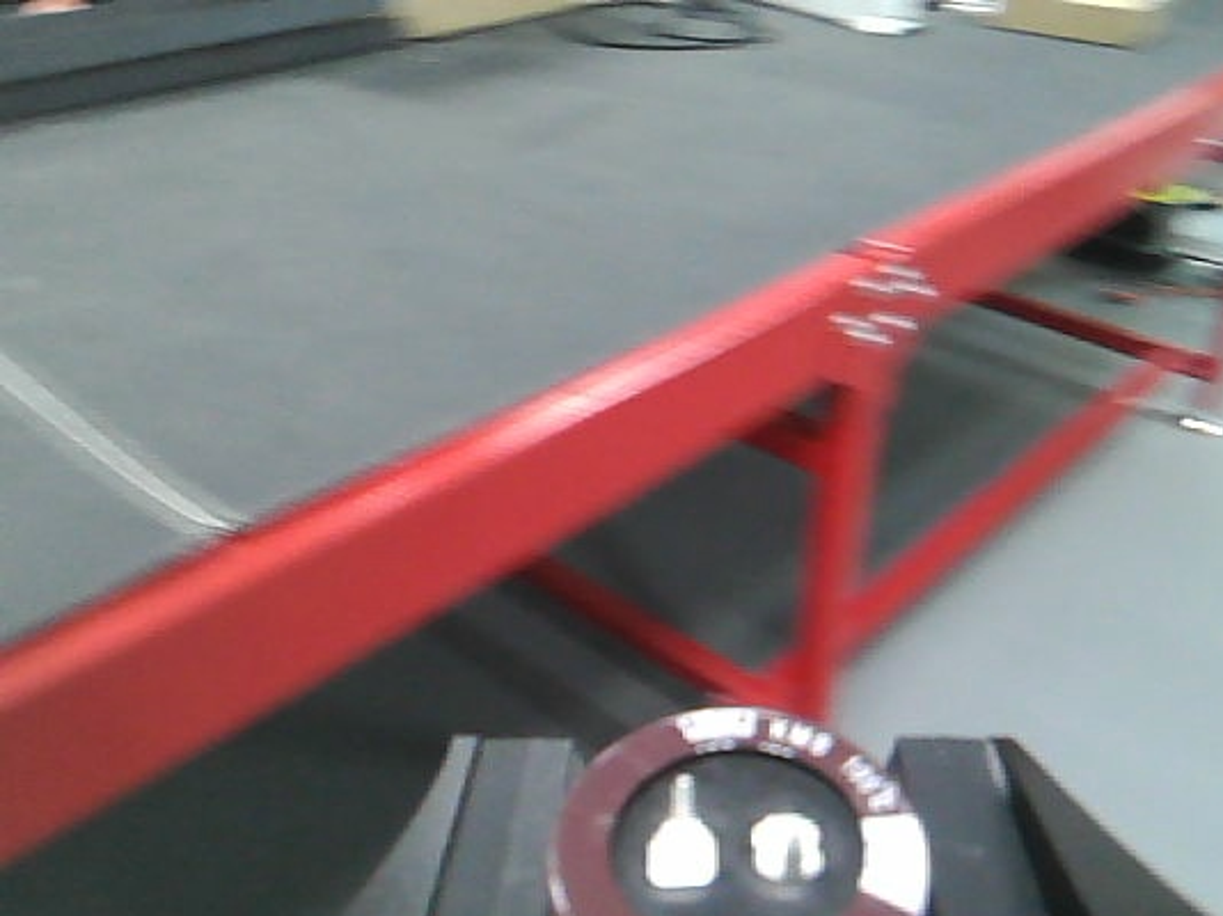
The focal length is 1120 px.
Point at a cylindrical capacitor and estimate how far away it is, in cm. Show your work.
Position in the image: (740, 869)
Edge pixels: (553, 903), (926, 903)
Apparent size = 926 - 553 = 373 px
Real size ≈ 3.0 cm
Depth = focal length × real size / apparent size = 1120 × 3.0 / 373 = 9.0 cm
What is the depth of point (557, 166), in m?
1.119
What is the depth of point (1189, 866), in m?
1.362
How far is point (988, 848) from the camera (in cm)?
10.2
